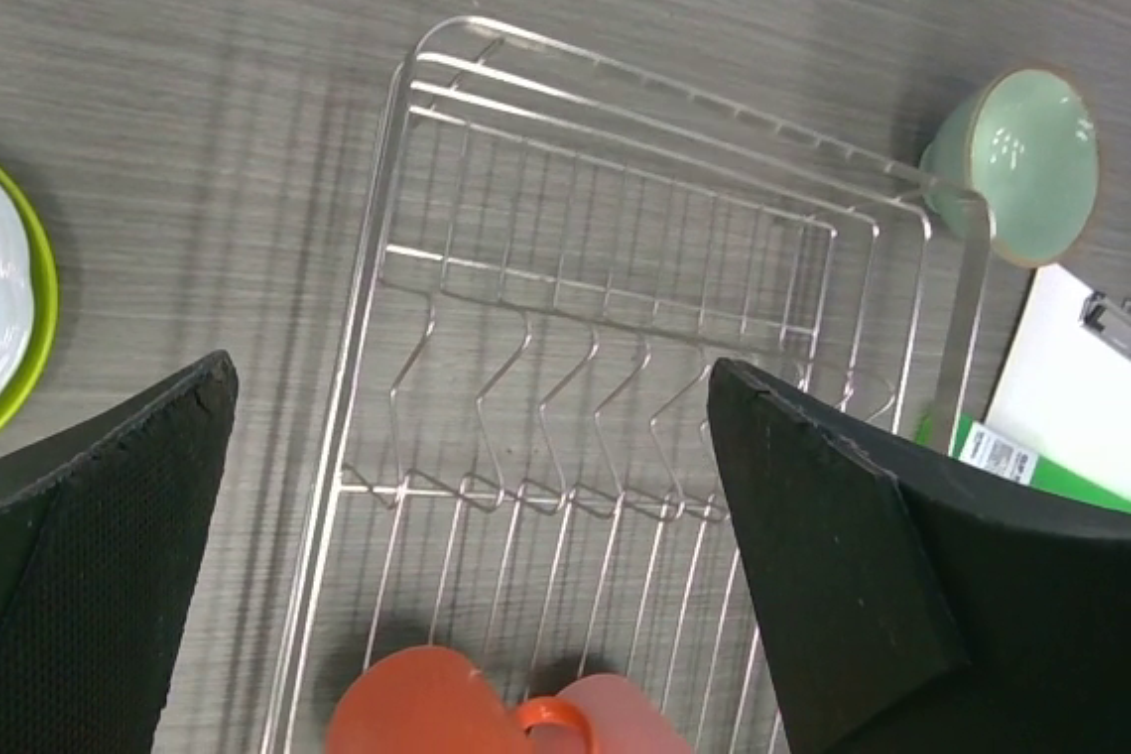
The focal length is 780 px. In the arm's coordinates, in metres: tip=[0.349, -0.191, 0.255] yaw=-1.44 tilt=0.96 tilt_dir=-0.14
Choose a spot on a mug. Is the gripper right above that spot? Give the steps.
Mug: at (427, 705)
Spot straight below the gripper: (302, 336)
Offset right in the image ≈ 0.043 m
Offset up in the image ≈ -0.154 m
Image right, in the arm's axes = (cos(yaw), sin(yaw)) = (cos(-1.44), sin(-1.44)) = (0.130, -0.991)
Image up, in the arm's axes = (-sin(yaw), cos(yaw)) = (0.991, 0.130)
Move = offset right × image right + offset up × image up = 0.043 × (0.130, -0.991) + (-0.154) × (0.991, 0.130) = (-0.147, -0.063) m
Target = tip + move = (0.349, -0.191) + (-0.147, -0.063) = (0.202, -0.254) m
Length of the move = √((-0.147)² + (-0.063)²) = 0.160 m
Lined up (within 0.02 m)? 0.160 ≥ 0.02, so no
